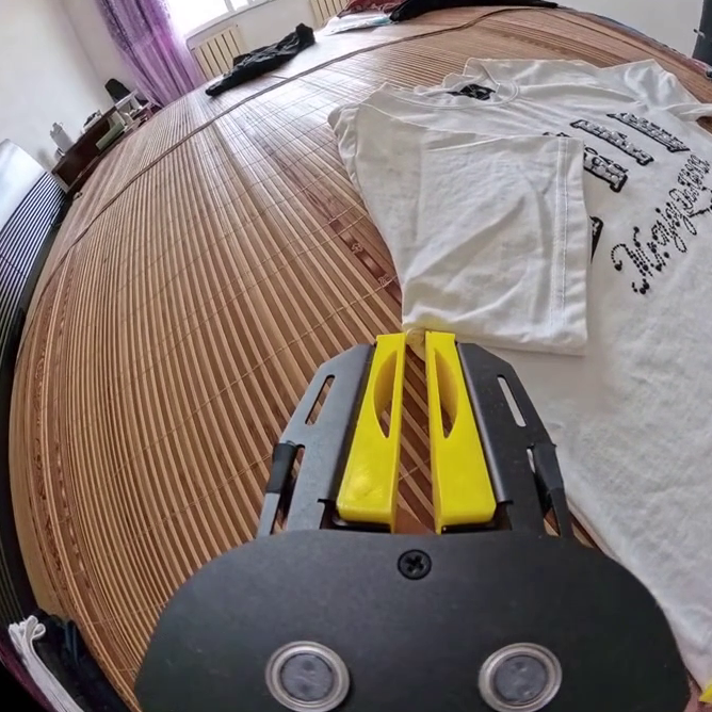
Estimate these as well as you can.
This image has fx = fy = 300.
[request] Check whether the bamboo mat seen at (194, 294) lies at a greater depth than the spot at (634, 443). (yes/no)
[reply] Yes
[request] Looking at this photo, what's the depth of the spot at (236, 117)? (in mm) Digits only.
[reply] 766
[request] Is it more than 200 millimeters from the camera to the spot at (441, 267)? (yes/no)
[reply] Yes
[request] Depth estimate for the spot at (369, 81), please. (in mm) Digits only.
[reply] 627
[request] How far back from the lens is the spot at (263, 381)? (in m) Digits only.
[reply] 0.359
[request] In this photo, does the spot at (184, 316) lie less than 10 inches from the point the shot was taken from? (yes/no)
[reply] No
